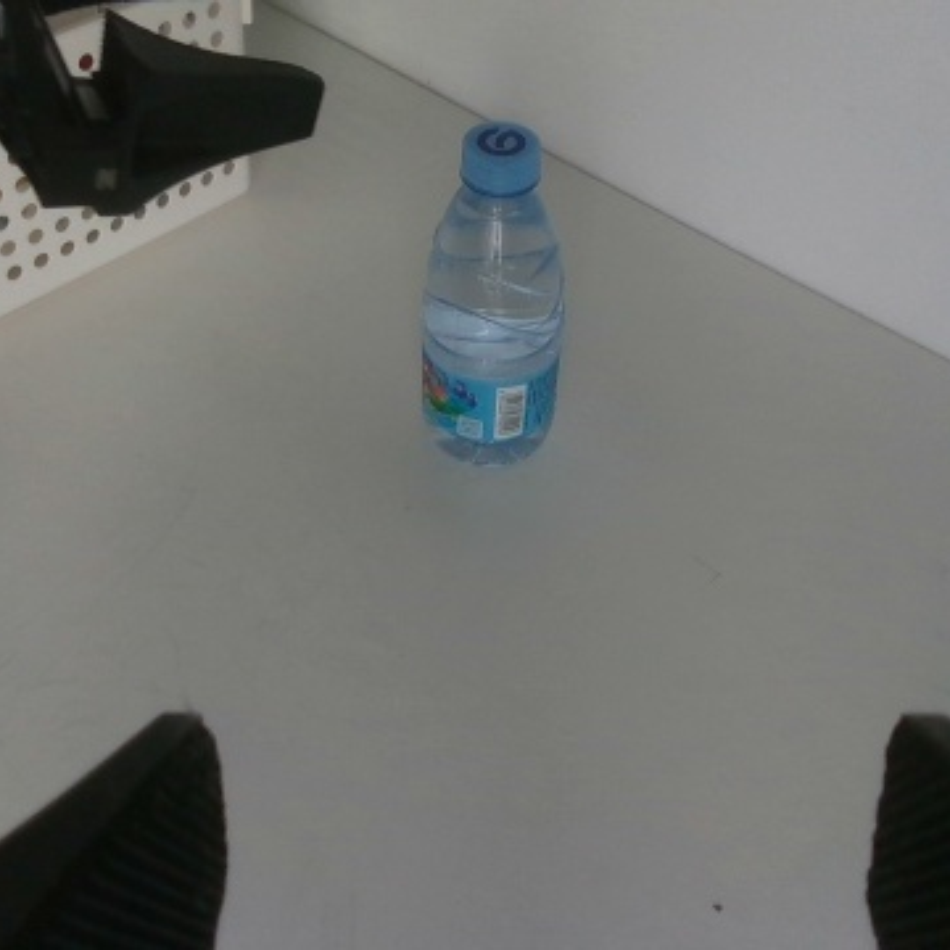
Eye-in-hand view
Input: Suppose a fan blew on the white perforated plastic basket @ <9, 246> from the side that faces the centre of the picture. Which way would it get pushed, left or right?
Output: left
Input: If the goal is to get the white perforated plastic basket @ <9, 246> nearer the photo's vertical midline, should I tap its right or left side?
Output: left
